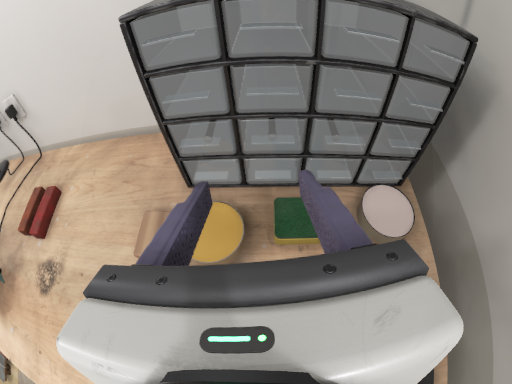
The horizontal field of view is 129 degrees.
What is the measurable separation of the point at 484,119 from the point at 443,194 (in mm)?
192

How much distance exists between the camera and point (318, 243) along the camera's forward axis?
32.1cm

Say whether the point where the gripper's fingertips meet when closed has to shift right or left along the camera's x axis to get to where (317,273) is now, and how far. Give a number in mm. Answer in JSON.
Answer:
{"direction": "right", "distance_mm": 21}

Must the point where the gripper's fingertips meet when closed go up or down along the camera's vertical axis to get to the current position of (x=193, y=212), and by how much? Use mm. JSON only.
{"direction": "down", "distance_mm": 18}

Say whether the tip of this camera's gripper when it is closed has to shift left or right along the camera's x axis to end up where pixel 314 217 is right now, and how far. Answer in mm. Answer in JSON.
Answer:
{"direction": "right", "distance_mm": 41}

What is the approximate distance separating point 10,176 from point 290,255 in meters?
0.996

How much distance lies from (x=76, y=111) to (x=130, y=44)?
0.410 metres

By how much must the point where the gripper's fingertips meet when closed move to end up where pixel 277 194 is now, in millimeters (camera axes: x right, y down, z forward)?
(37, 8, 170)

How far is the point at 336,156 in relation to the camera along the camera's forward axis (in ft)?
1.040

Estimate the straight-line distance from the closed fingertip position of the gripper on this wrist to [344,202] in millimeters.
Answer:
216

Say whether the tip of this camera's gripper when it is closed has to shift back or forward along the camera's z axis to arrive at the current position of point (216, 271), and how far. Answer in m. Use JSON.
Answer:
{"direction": "back", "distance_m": 0.133}

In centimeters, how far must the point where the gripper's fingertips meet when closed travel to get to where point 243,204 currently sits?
16.6

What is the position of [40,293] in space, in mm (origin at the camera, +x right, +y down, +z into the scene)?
(-435, 205, 275)

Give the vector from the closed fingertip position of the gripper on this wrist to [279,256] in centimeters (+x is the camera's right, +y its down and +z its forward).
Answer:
(3.5, 9.7, 11.0)

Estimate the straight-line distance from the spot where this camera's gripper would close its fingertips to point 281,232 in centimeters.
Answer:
11.9

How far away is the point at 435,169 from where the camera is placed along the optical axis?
0.401 metres

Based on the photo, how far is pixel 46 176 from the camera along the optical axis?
45.5 centimetres

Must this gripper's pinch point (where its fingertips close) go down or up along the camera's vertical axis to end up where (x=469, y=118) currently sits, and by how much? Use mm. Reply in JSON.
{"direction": "up", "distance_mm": 134}

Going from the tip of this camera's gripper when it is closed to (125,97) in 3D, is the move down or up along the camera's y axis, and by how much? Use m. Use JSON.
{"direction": "up", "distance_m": 0.204}

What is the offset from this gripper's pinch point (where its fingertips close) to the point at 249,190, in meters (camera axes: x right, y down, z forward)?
(-0.010, 0.001, 0.178)
